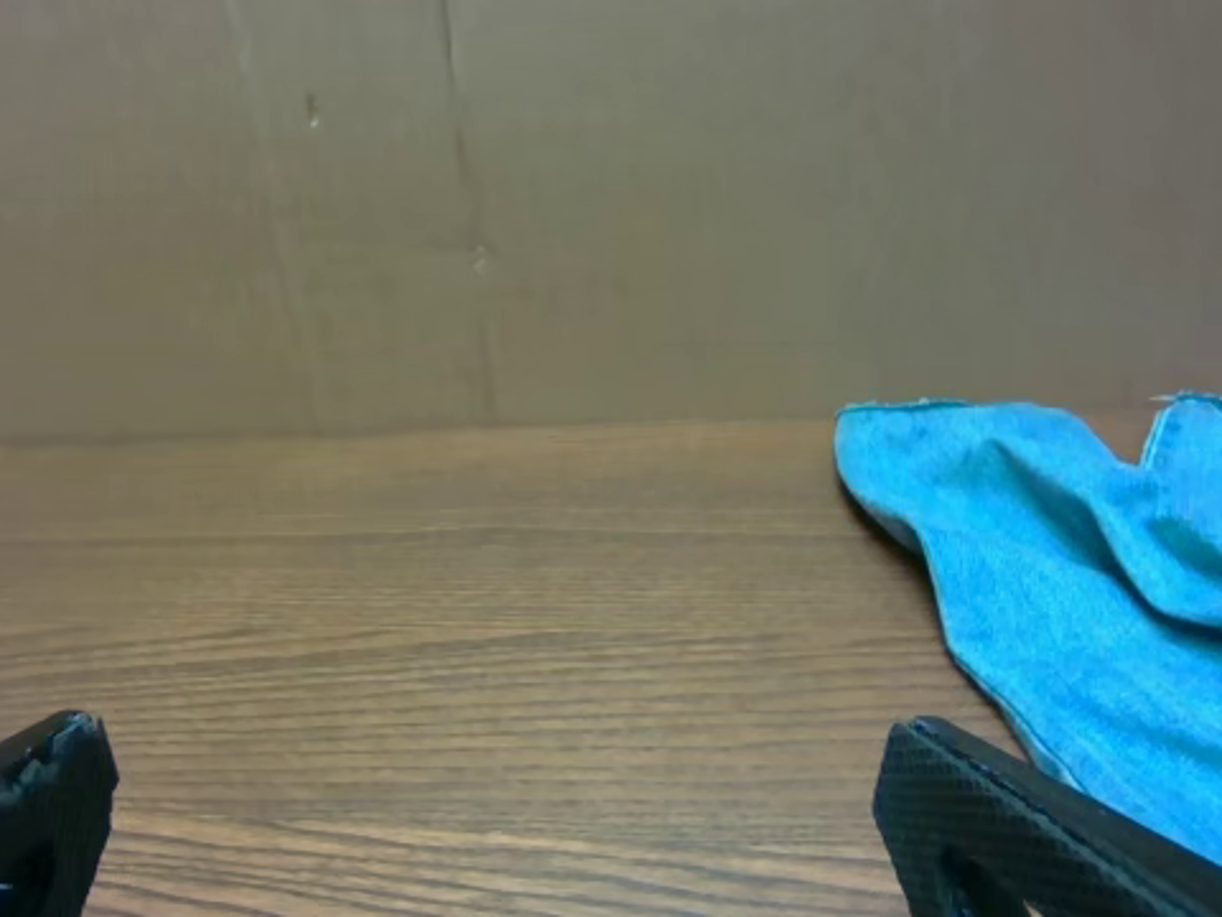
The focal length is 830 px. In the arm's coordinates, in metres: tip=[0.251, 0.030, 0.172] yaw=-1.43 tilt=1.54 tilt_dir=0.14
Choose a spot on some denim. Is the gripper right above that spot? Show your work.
Denim: at (1121, 571)
Where the gripper would land: below the picture
Gap right in the picture ≈ 0.262 m
Gap up in the picture ≈ 0.233 m
Picture right, in the arm's axes = (cos(yaw), sin(yaw)) = (cos(-1.43), sin(-1.43)) = (0.140, -0.990)
Picture up, in the arm's axes = (-sin(yaw), cos(yaw)) = (0.990, 0.140)
Move = gap right · picture right + gap up · picture up = 0.262 · (0.140, -0.990) + 0.233 · (0.990, 0.140) = (0.267, -0.227) m
Goal = tip + move = (0.251, 0.030) + (0.267, -0.227) = (0.518, -0.197) m
Length of the move = √(0.267² + (-0.227)²) = 0.350 m
Lined up (within 0.02 m)? 0.350 ≥ 0.02, so no
